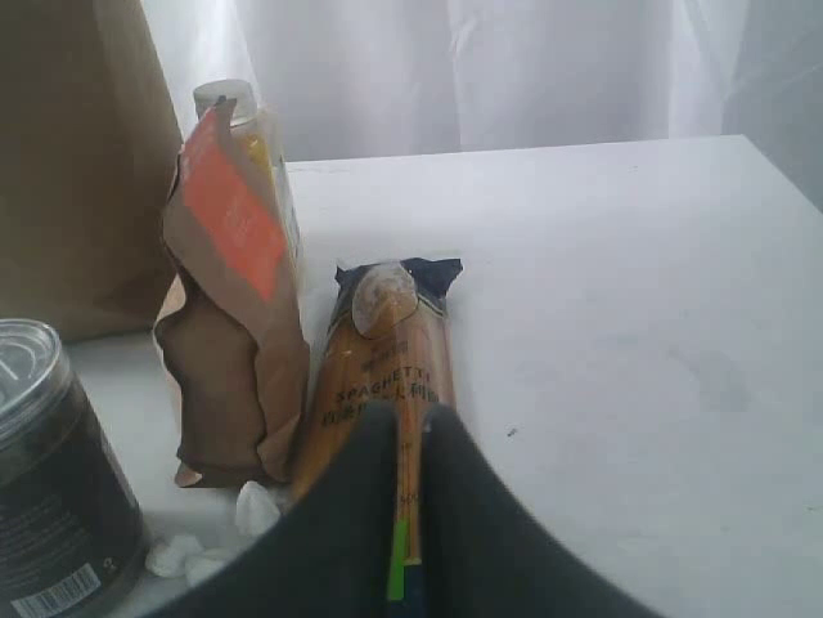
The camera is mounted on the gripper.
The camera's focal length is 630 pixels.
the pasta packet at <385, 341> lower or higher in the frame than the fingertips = Higher
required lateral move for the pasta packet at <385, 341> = Left
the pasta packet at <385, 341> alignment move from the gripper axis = 12 mm to the left; 93 mm down
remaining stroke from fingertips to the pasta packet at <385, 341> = 239 mm
